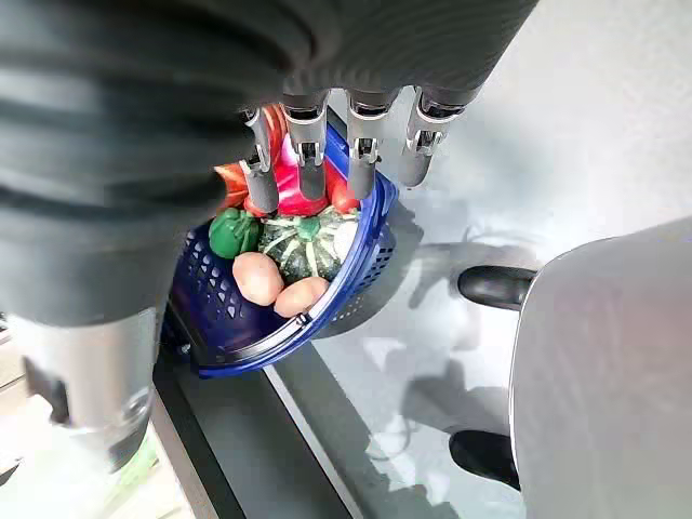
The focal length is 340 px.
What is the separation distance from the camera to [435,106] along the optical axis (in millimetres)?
125

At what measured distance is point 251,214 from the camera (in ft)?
1.60

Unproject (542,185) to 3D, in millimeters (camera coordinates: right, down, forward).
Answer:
(324, -136, 521)

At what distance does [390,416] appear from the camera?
2.016 ft

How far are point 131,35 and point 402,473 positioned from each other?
0.71 meters

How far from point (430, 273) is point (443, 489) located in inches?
14.71

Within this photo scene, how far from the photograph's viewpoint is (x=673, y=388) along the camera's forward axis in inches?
5.96

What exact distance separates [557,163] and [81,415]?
625mm

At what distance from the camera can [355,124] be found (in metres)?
0.16

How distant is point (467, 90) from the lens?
96mm

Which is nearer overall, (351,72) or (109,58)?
(109,58)

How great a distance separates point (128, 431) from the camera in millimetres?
73

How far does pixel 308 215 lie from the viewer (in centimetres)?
46.8

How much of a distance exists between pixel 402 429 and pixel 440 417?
7.1 cm

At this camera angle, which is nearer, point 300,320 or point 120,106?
point 120,106

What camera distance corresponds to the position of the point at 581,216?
19.88 inches

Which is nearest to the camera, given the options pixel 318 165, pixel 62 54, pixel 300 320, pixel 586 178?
pixel 62 54

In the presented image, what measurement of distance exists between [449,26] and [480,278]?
1.631 ft

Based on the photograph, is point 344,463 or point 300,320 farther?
point 344,463

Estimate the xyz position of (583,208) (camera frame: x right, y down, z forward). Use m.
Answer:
(0.374, -0.098, 0.504)

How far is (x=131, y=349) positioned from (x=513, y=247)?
0.58 m

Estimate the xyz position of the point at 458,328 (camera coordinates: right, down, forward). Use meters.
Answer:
(0.216, 0.087, 0.567)

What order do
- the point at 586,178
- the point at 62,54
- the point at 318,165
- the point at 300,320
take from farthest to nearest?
the point at 586,178, the point at 300,320, the point at 318,165, the point at 62,54
